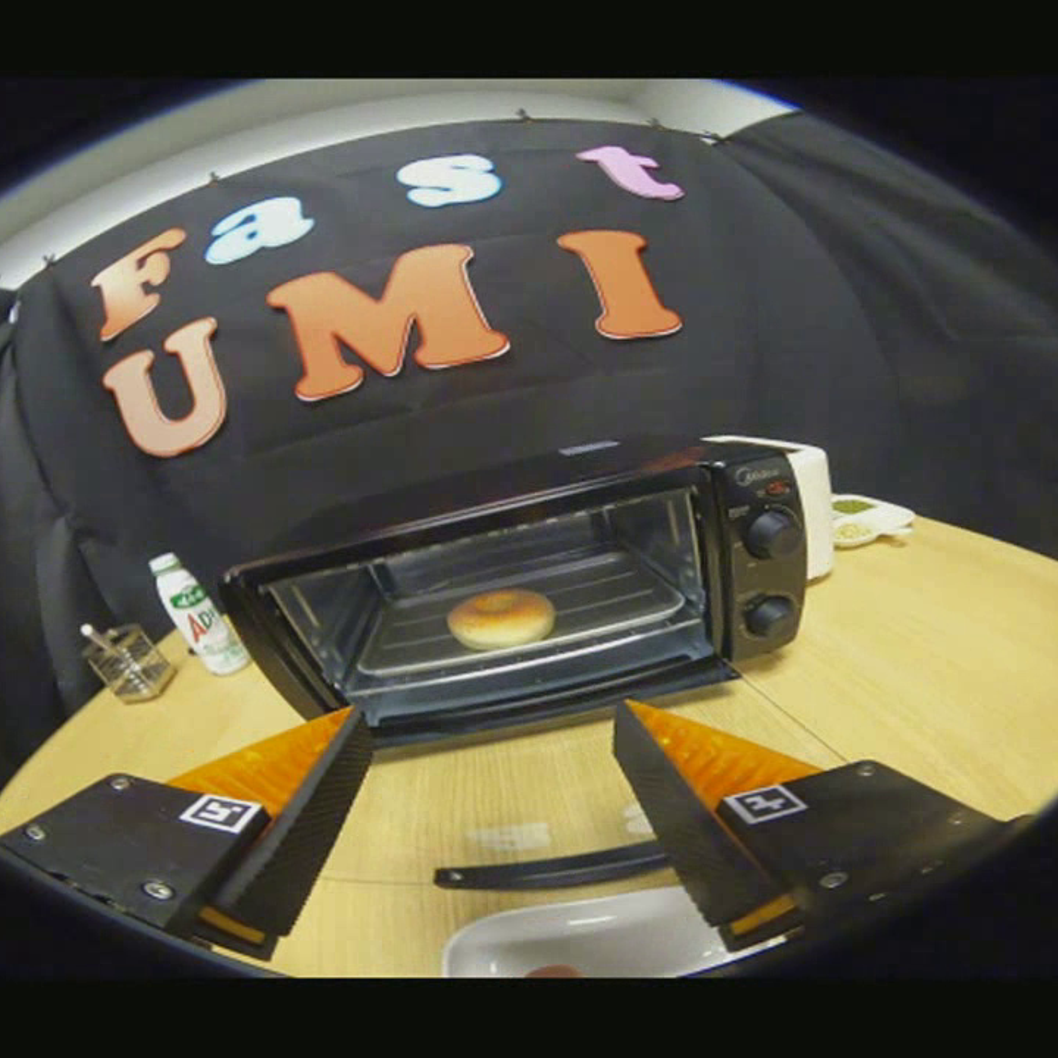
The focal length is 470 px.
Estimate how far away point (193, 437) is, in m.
0.80
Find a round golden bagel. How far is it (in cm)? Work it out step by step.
Pixel: (501, 617)
Edge pixels: (448, 630), (555, 608)
Size in pixels = √((555 − 448)² + (630 − 608)²) = 109 px
Real size ≈ 7.8 cm
Distance from the camera = focal length × real size ÷ size in pixels = 470 × 7.8 ÷ 109 = 33.6 cm
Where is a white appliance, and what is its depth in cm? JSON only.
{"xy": [816, 498], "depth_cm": 37.1}
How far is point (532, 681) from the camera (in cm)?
30.9
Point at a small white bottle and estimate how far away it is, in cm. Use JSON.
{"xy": [199, 610], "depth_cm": 49.1}
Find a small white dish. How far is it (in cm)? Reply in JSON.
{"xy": [870, 519], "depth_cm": 45.5}
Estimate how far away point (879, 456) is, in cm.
79.2
